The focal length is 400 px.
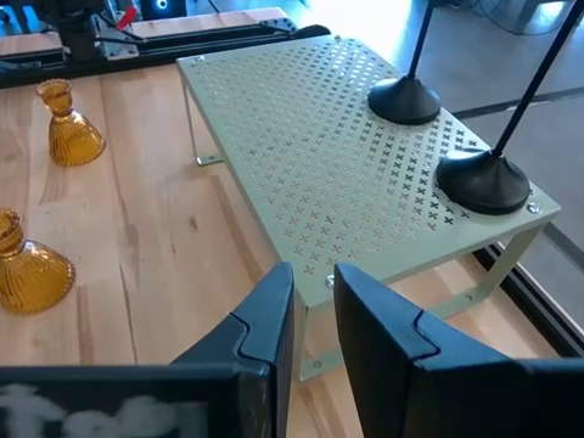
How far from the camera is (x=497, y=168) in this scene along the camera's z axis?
0.289 meters

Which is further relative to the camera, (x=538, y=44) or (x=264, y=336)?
(x=538, y=44)

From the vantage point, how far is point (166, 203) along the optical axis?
0.463 meters

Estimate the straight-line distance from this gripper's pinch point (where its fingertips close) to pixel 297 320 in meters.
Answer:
0.155

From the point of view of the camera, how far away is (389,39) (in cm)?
281.2

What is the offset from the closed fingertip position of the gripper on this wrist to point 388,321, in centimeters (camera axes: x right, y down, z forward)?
(0.9, 0.1, -3.7)

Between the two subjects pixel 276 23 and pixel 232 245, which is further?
pixel 276 23

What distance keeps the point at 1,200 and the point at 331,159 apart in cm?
39.4

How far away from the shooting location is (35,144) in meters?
0.520

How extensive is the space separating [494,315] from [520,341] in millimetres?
30

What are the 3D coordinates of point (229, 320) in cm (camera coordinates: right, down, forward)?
(-1.1, 1.8, 7.2)

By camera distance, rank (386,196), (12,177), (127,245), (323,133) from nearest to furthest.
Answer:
(386,196) < (323,133) < (127,245) < (12,177)

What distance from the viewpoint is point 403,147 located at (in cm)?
33.9

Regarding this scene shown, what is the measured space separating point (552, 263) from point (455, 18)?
7.936 ft

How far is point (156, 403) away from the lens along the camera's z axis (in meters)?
0.033

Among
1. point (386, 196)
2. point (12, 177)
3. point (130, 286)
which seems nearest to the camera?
point (386, 196)

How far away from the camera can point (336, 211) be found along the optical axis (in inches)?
11.26

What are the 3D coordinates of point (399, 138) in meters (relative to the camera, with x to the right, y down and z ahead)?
(0.094, -0.071, 0.348)

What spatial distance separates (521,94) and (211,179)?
250.7 centimetres

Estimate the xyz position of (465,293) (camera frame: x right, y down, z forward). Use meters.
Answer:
(0.176, 0.076, 0.404)

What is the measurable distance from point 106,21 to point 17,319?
1.660ft

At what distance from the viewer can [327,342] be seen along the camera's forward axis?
363 mm

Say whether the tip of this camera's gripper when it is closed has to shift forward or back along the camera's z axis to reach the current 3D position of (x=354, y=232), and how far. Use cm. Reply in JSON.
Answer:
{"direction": "forward", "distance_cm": 16.3}

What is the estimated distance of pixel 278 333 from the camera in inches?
2.65

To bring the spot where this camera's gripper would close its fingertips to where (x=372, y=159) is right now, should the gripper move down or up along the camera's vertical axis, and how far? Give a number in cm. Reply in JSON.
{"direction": "up", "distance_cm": 6.6}

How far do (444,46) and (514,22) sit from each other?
0.743 metres

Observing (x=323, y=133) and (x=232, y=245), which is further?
(x=232, y=245)
